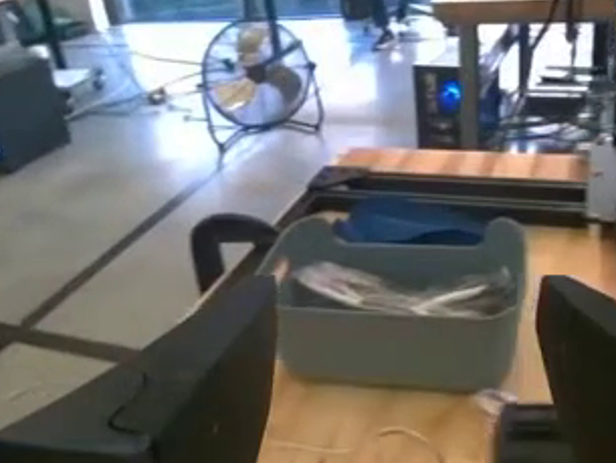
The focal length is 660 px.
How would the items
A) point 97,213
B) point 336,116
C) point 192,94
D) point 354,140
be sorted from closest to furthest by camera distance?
point 97,213 → point 354,140 → point 336,116 → point 192,94

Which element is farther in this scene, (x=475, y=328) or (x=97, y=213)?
(x=97, y=213)

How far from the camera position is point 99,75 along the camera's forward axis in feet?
15.07

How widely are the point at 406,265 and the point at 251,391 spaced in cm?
48.8

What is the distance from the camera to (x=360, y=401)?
49.0cm

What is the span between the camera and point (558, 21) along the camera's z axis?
1708 millimetres

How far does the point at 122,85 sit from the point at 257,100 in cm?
140.6

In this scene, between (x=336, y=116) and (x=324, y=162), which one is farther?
(x=336, y=116)

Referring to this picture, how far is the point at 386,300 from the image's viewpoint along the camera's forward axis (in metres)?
0.55

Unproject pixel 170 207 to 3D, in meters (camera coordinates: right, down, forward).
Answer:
(-0.595, -0.110, 2.926)

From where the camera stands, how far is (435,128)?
258.6cm

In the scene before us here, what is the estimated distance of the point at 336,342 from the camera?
477 mm

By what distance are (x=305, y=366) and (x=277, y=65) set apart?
10.414ft

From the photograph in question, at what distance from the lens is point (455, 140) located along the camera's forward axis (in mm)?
2511

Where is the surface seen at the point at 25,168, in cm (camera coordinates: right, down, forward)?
(-149.2, -33.8, 357.4)

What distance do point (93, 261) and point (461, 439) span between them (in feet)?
7.61

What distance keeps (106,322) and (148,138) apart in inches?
70.43

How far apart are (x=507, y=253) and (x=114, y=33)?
513.7cm

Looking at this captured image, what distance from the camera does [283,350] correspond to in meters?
0.50

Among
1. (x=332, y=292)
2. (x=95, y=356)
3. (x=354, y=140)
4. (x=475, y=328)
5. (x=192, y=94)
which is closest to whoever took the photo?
(x=475, y=328)

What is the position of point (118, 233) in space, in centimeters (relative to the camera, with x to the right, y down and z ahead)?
(-77.6, 0.4, 277.0)

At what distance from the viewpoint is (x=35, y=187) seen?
3.35m

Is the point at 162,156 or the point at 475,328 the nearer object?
the point at 475,328
